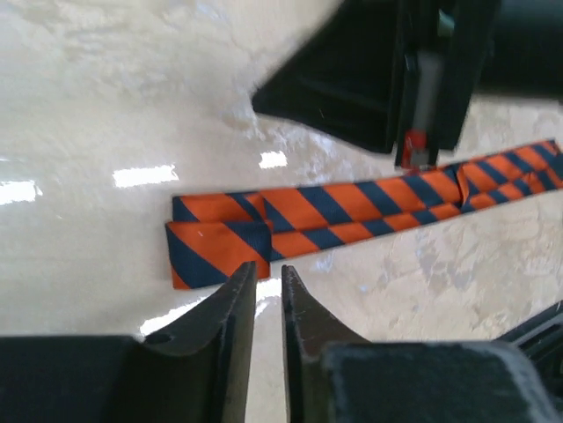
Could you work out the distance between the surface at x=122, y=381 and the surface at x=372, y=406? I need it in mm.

Best guess: 24 millimetres.

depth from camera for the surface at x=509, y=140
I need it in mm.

Roughly 415 millimetres from the viewpoint.

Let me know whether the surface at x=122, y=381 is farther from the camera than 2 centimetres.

yes

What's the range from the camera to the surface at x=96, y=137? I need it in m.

0.214 metres.

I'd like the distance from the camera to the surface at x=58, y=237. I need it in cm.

The surface at x=58, y=237 sits about 20.2 centimetres away.

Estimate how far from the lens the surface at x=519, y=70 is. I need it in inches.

The camera is 4.2 inches from the surface at x=519, y=70.

